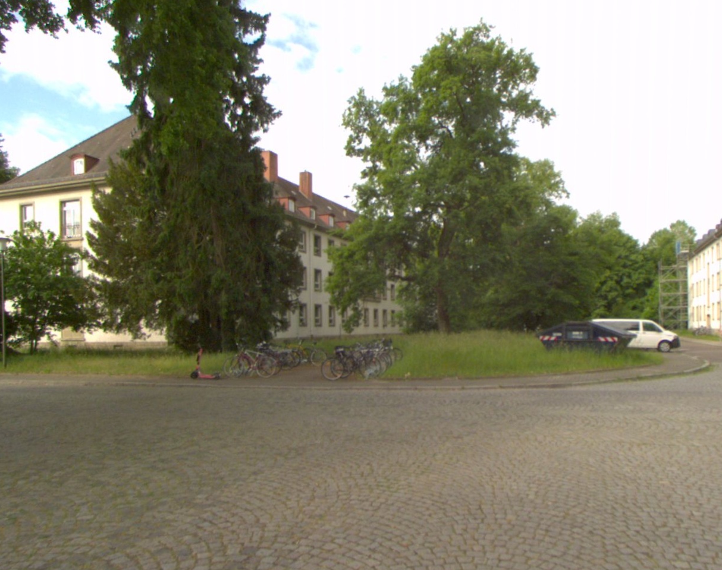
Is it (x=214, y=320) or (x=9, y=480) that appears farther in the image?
(x=214, y=320)

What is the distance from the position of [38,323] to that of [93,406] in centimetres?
2035

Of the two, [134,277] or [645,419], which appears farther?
[134,277]

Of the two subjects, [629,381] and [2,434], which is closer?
[2,434]

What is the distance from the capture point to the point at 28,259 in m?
27.5

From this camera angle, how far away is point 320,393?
595 inches

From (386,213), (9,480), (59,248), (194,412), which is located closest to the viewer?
(9,480)

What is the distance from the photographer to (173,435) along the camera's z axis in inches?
350

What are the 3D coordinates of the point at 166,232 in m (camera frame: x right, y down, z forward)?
(-8.41, -2.20, 25.34)

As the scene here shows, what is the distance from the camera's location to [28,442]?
912 cm

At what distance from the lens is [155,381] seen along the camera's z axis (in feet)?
64.0

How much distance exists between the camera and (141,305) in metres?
23.3

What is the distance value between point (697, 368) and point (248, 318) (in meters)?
21.5

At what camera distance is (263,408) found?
11.5 metres

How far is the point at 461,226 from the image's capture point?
34.3 meters

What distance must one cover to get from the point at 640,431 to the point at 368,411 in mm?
5087

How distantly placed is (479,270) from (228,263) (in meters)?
21.6

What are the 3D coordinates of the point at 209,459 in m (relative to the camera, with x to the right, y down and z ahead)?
(-1.95, 2.30, 7.19)

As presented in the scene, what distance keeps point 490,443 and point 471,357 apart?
10.3 metres

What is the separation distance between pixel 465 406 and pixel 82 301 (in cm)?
2142

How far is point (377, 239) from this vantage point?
38210mm

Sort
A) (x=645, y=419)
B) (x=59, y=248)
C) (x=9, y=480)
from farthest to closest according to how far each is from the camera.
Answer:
(x=59, y=248)
(x=645, y=419)
(x=9, y=480)

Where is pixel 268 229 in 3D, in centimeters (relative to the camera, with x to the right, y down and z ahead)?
(-390, -236, 2475)
